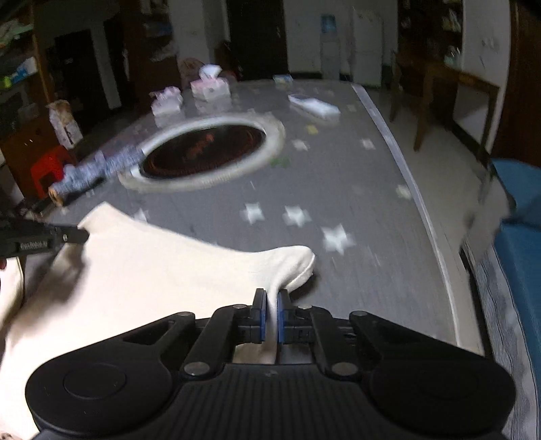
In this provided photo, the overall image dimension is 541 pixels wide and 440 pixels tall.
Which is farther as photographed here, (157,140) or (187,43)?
(187,43)

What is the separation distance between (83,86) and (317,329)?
498.7cm

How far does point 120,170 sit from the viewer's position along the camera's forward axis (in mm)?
390

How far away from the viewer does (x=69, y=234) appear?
0.655 ft

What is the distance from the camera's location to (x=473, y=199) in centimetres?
129.1

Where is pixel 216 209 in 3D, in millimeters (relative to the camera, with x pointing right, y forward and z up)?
(-60, 278, 28)

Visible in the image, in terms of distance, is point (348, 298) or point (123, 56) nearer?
point (348, 298)

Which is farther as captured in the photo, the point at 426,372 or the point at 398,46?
the point at 398,46

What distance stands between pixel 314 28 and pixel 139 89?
3111 mm

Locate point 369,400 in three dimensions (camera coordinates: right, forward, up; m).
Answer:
(0.022, 0.043, -0.037)

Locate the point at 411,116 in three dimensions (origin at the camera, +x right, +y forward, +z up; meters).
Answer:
(1.694, 2.428, 1.420)

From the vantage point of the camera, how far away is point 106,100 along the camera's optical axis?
3421 mm

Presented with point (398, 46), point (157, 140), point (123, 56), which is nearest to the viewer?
point (157, 140)

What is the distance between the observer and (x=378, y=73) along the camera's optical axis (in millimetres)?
3299

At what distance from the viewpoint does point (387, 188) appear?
0.286 m

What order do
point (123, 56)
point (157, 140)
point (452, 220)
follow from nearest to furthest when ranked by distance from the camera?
point (157, 140) → point (452, 220) → point (123, 56)

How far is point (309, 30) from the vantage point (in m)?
3.294

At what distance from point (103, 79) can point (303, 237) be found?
5083 mm

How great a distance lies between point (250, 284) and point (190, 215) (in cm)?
13.9

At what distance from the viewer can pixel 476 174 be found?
4.923ft

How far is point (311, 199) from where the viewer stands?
278mm

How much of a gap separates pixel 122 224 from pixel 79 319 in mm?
122

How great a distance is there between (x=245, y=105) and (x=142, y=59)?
347.3cm
